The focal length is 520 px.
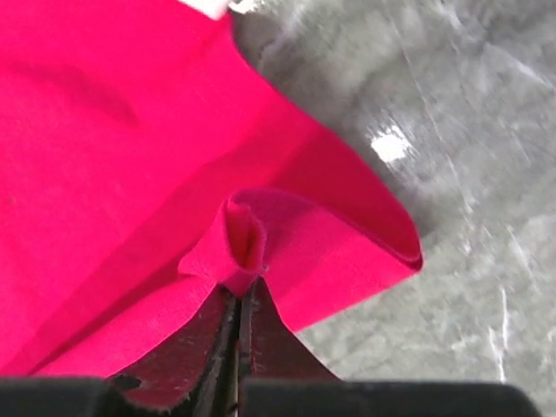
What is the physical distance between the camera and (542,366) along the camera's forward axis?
218 mm

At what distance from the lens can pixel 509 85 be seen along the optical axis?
6.45 inches

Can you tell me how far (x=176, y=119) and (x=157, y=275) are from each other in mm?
80

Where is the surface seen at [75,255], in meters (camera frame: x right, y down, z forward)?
(-0.100, 0.023, 0.254)

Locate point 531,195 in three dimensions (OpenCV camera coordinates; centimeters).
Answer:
(8.7, -0.4, 18.0)

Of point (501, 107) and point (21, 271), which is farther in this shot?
point (21, 271)

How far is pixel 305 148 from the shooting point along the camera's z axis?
7.41 inches

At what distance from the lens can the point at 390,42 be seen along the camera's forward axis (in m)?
0.166

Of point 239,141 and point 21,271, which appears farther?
point 21,271

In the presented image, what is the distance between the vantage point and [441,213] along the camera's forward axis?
7.57 inches

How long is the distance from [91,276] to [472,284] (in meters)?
0.178

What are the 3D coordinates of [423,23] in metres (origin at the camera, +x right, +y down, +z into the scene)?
(0.044, -0.057, 0.161)

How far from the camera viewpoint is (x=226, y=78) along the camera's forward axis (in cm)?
18.2

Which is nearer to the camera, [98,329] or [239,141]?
[239,141]

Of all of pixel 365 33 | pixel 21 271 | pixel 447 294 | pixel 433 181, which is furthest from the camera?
pixel 21 271

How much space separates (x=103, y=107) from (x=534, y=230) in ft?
0.543

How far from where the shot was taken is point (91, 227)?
24.0cm

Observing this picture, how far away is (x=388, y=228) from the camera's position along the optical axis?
0.190 m

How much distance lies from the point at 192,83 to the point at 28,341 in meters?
0.209

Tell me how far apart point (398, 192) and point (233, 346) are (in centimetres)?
11.1

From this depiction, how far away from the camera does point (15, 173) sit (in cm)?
23.2

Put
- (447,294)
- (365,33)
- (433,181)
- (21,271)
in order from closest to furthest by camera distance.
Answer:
(365,33) → (433,181) → (447,294) → (21,271)

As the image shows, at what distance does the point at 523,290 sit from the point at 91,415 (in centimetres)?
20.1
